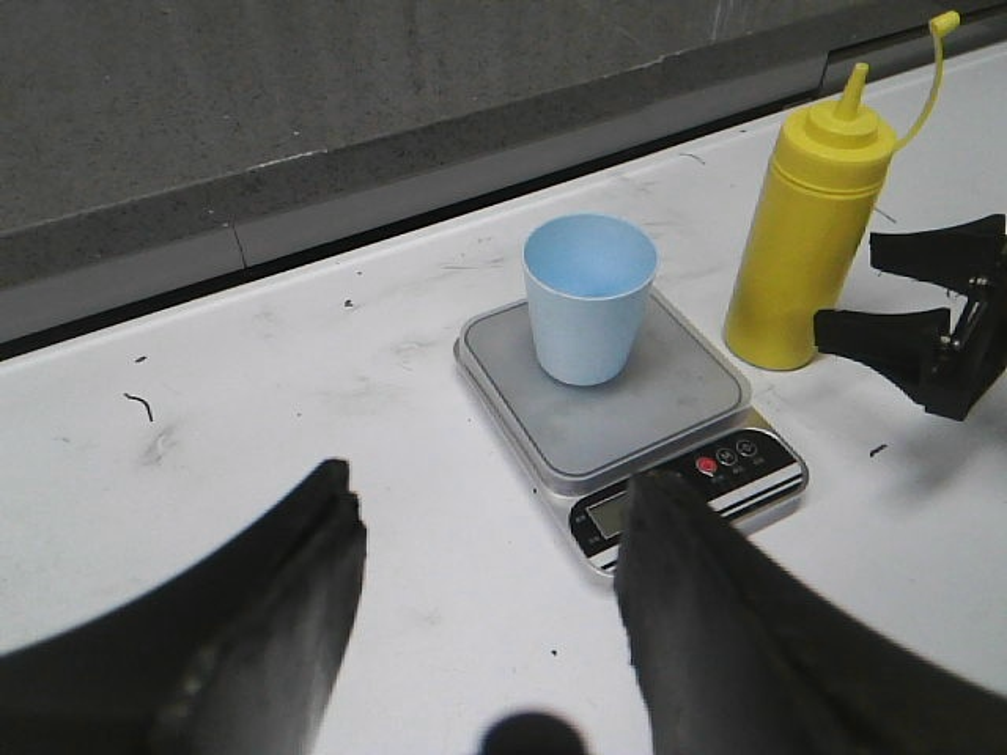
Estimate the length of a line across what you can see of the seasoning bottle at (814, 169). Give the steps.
Physical size ≈ 6.1 cm
Edges: (774, 150), (875, 198)
Size in the image = √((875 − 774)² + (198 − 150)²) = 112 px
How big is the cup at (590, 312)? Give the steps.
Physical size ≈ 9.9 cm
Edges: (590, 214), (590, 384)
Size in the image = 384 − 214 = 170 px
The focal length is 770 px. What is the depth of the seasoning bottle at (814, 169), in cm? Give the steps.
Distance from the camera = focal length × physical size / size in the image = 770 × 6.1 / 112 = 41.9 cm
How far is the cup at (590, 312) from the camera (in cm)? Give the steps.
Distance from the camera = focal length × physical size / size in the image = 770 × 9.9 / 170 = 44.8 cm
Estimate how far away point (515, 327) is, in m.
0.499
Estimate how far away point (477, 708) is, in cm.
36.9
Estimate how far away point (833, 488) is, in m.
0.454
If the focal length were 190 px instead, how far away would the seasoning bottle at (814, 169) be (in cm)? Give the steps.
Distance from the camera = focal length × physical size / size in the image = 190 × 6.1 / 112 = 10.3 cm
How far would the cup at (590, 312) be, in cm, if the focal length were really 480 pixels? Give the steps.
Distance from the camera = focal length × physical size / size in the image = 480 × 9.9 / 170 = 28.0 cm
